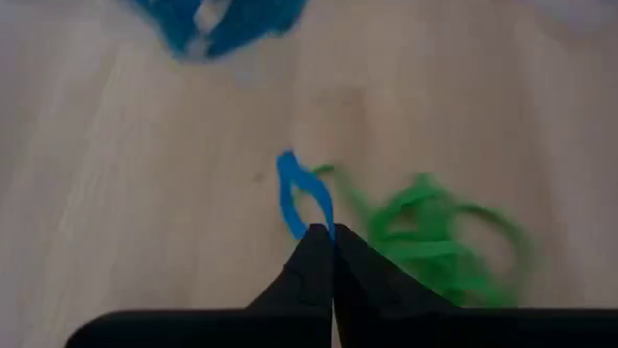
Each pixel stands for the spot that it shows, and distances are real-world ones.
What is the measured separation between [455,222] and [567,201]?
0.169 ft

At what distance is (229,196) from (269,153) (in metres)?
0.032

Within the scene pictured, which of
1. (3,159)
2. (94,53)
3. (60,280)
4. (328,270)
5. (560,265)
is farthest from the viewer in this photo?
(94,53)

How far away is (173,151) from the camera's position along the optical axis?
0.636 ft

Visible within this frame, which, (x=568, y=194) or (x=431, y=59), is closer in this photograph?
(x=568, y=194)

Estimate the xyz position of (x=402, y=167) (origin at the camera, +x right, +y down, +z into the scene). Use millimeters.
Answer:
(47, -3, 173)

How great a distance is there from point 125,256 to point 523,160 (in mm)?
206

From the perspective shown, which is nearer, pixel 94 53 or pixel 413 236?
pixel 413 236

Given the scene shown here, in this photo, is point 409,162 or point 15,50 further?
point 15,50

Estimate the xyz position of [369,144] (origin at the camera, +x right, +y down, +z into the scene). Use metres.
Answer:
(0.032, -0.015, 0.180)

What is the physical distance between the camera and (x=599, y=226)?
0.493 ft

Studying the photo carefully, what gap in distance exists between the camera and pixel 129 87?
0.218 m

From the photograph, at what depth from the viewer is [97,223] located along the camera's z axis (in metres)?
0.182

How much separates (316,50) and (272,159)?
0.252 feet

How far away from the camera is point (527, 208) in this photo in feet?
0.515

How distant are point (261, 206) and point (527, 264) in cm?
12.5

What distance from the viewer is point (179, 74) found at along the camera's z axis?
216 millimetres

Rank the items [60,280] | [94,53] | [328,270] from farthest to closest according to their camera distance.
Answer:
[94,53], [60,280], [328,270]

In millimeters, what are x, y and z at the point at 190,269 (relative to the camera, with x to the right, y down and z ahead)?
(-59, 47, 165)

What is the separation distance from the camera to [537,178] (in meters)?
0.162

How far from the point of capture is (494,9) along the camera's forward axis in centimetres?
20.4

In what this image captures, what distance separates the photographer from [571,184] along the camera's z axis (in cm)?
15.9

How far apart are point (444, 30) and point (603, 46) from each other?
0.271ft
